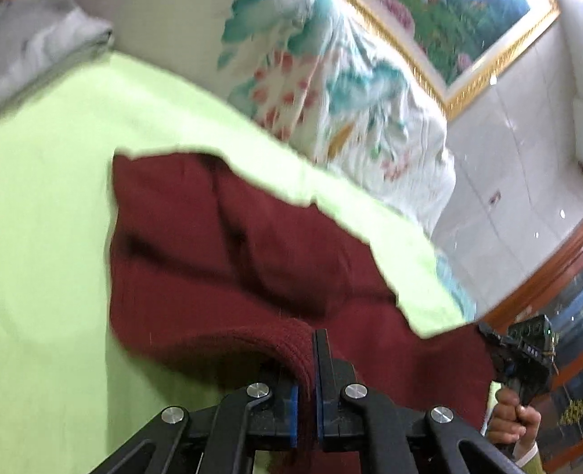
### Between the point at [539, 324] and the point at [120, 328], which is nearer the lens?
the point at [120, 328]

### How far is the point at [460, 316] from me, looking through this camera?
approx. 77.1 centimetres

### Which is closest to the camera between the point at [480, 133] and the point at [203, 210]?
the point at [203, 210]

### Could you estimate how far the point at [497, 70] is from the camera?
approx. 78.4 centimetres

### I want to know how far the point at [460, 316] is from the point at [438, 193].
approx. 50.4 centimetres

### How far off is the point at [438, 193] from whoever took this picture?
approx. 101.2 centimetres

